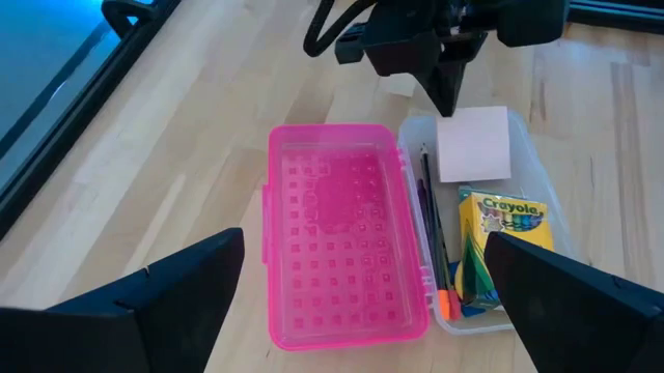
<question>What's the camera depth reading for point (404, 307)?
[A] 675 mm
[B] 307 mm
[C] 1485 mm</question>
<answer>B</answer>
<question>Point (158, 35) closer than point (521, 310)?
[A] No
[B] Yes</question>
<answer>A</answer>
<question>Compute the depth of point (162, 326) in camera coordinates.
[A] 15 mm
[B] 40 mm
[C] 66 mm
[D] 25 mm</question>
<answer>C</answer>
